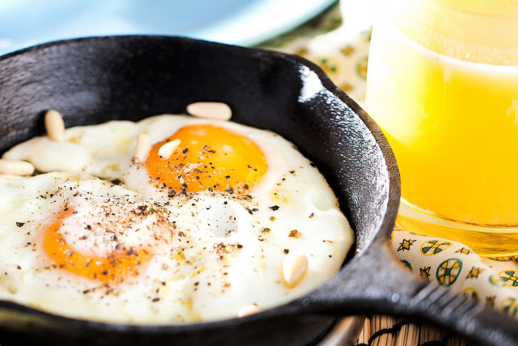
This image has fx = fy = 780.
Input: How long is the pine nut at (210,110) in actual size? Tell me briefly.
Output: Probably 1.5 centimetres.
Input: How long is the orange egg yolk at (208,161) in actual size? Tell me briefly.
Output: Probably 3.7 centimetres.
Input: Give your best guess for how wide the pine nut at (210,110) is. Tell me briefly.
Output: About 0.5 centimetres.
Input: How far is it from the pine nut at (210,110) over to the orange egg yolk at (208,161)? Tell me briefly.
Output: 3.0 centimetres or so.
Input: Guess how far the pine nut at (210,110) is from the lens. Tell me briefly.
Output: It's about 26.6 centimetres away.
